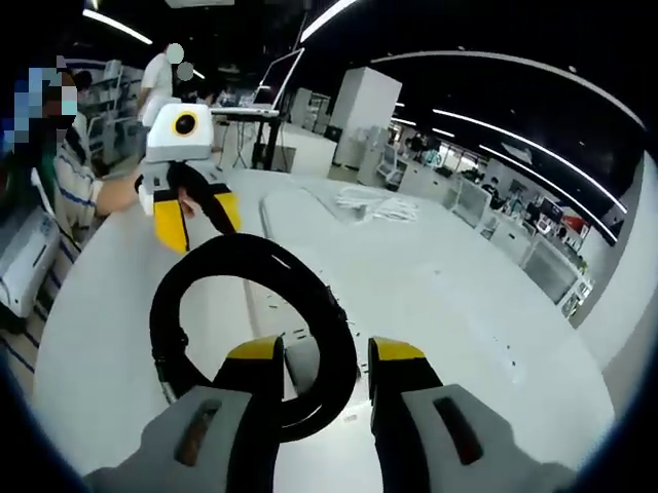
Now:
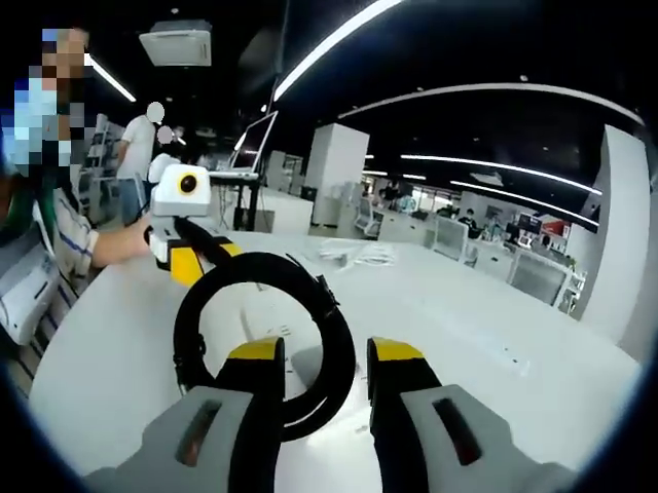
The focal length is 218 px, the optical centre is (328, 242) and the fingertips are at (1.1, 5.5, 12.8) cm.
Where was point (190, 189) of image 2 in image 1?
[188, 130]
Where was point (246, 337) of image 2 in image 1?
[248, 310]
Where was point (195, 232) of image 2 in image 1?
[191, 179]
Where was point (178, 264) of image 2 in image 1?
[161, 223]
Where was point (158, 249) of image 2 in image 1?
[145, 202]
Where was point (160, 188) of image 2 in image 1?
[154, 131]
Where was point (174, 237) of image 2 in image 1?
[163, 188]
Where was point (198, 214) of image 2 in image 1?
[198, 157]
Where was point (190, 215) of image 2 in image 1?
[188, 158]
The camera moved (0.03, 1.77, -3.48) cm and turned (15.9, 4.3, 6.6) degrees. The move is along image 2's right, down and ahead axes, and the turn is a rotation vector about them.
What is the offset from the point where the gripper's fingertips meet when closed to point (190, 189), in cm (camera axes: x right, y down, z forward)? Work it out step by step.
Match in image 1: (188, 130)
Lens distortion: too large to triangulate
Estimated depth: about 22.0 cm
Right of the camera: about -16.6 cm
Down from the camera: about -6.5 cm
From the fingertips = (right, down, depth) - fingertips = (-16.6, -6.5, 22.0) - (1.1, 5.5, 12.8) = (-17.7, -12.0, 9.2) cm
Is that point where the fingertips would close? no
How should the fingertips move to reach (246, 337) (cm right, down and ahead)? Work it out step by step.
Match in image 1: (248, 310)
Lens distortion: too large to triangulate
Estimated depth: about 22.1 cm
Right of the camera: about -9.4 cm
Down from the camera: about 10.9 cm
From the fingertips = (right, down, depth) - fingertips = (-9.4, 10.9, 22.1) - (1.1, 5.5, 12.8) = (-10.5, 5.4, 9.3) cm
Is that point where the fingertips would close? no
